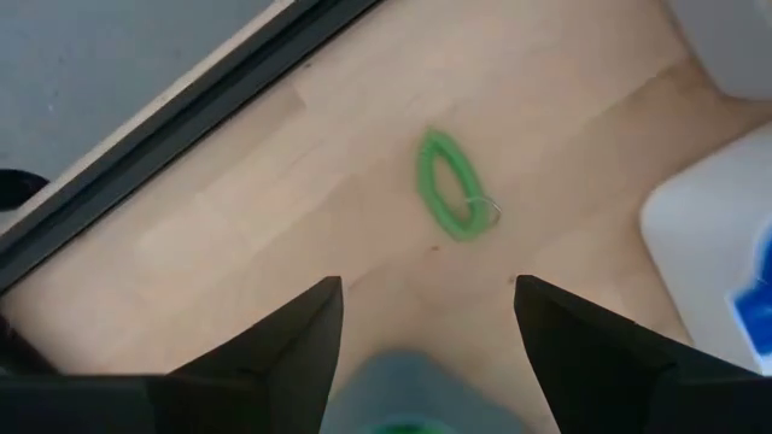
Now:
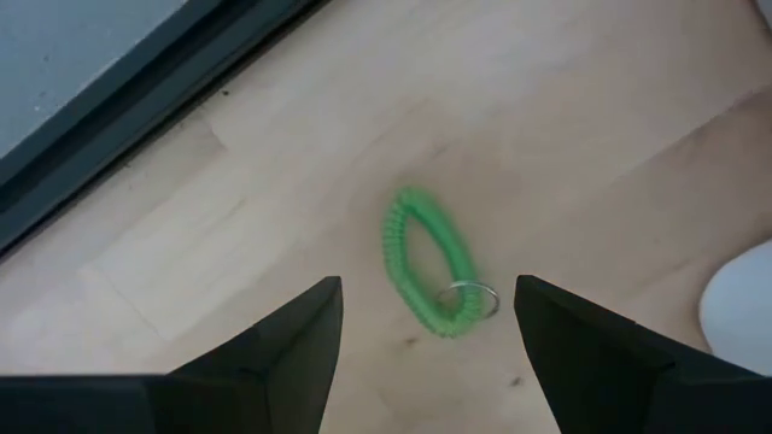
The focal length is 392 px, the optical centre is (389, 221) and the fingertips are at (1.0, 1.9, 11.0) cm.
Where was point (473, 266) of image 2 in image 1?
[481, 186]
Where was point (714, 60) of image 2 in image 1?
[640, 45]
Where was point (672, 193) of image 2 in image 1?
[619, 137]
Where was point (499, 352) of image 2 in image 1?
[501, 253]
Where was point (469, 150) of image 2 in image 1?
[475, 107]
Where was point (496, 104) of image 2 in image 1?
[492, 75]
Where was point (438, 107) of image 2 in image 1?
[453, 78]
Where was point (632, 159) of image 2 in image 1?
[590, 114]
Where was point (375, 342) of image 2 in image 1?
[409, 250]
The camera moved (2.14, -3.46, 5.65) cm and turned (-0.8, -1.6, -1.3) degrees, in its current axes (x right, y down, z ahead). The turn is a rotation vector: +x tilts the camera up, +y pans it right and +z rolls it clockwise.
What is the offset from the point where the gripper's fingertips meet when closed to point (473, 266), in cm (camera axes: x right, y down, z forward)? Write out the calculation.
Same point in image 1: (481, 186)
Lens distortion: small
Without the rotation = (481, 186) rotated by (0.8, 1.6, 1.3) degrees = (494, 182)
Shift in y = 182 - 266 = -84 px
Pixels from centre = 182 - 221 = -39 px
Depth = (focal length × move down - pixels from centre × move ahead) / shift = (392 × (-3.46) - (-39) × 5.65) / (-84) = (-1356.32 - (-220.35)) / (-84) = -1135.97 / (-84) = 13.5 cm
Right of the camera = (x - centre x) × depth / focal length = (473 - 389) × 13.5 / 392 = 2.9 cm
Down from the camera = (y - centre y) × depth / focal length = (266 - 221) × 13.5 / 392 = 1.5 cm
From the fingertips = (right, down, depth) - fingertips = (2.9, 1.5, 13.5) - (1.0, 1.9, 11.0) = (1.9, -0.4, 2.5) cm
Is that point where the fingertips would close? no
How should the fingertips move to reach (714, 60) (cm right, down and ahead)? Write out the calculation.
Same point in image 1: (640, 45)
Lens distortion: small
Without the rotation = (640, 45) rotated by (0.8, 1.6, 1.3) degrees = (662, 41)
Shift in x = 662 - 714 = -52 px
Pixels from centre = 662 - 389 = 273 px
Depth = (focal length × move right - pixels from centre × move ahead) / shift = (392 × 2.14 - 273 × 5.65) / (-52) = (838.88 - 1542.45) / (-52) = -703.57 / (-52) = 13.5 cm
Right of the camera ≈ 11.4 cm
Down from the camera ≈ -5.6 cm
From the fingertips = (right, down, depth) - fingertips = (11.4, -5.6, 13.5) - (1.0, 1.9, 11.0) = (10.4, -7.5, 2.5) cm
Is that point where the fingertips would close? no
